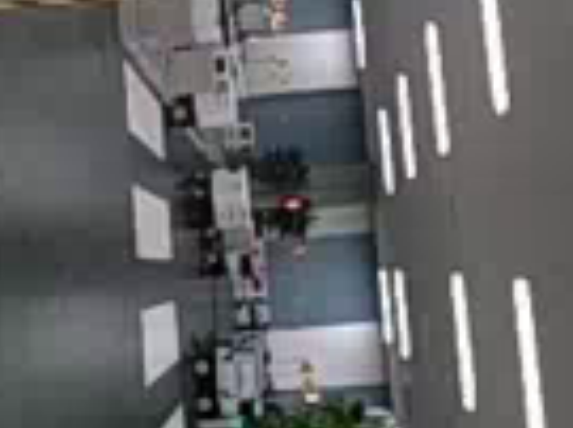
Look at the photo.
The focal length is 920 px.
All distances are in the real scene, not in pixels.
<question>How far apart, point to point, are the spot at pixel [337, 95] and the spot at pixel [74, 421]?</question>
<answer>7.7 m</answer>
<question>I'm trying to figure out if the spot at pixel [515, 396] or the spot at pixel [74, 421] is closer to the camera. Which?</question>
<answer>the spot at pixel [74, 421]</answer>
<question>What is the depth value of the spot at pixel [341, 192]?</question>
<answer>11.8 m</answer>
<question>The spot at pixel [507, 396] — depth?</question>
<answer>7.4 m</answer>
